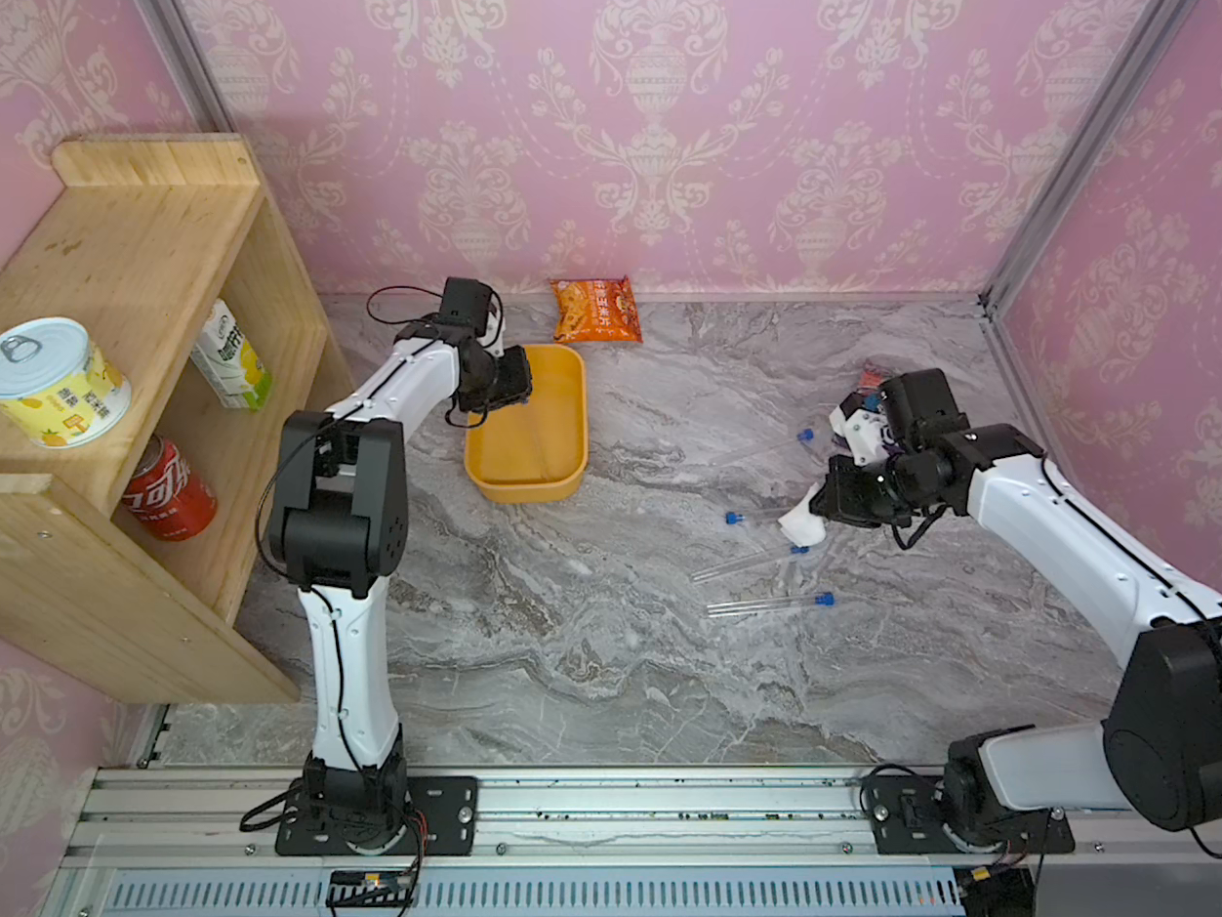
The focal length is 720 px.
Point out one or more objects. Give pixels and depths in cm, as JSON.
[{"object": "orange snack bag", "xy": [587, 309], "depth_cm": 116.2}]
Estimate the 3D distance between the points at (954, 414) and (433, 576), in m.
0.638
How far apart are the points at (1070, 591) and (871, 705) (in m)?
0.381
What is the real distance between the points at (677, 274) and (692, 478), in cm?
37.8
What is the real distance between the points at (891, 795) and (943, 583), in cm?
26.6
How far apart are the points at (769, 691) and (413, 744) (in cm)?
40.5
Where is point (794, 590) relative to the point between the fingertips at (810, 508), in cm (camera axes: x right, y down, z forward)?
-0.6, 11.2, 4.8
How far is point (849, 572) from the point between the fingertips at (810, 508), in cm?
13.3
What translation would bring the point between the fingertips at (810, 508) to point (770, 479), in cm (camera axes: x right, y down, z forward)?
-1.4, -1.1, 15.3
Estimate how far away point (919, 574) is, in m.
0.922
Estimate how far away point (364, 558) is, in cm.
56.4
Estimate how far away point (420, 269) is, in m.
1.218
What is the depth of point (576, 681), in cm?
84.2
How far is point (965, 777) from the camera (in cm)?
66.4
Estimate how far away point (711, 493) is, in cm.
100.1
